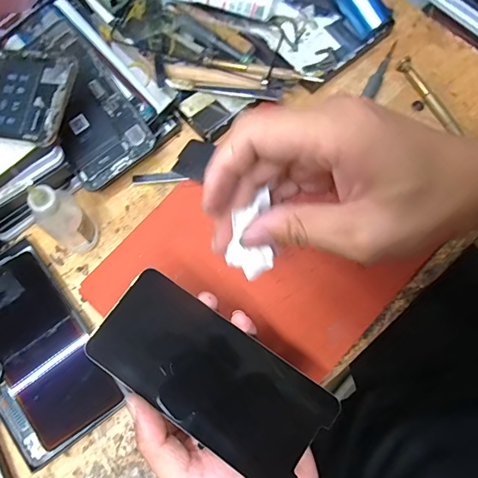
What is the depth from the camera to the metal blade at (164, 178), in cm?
38.3
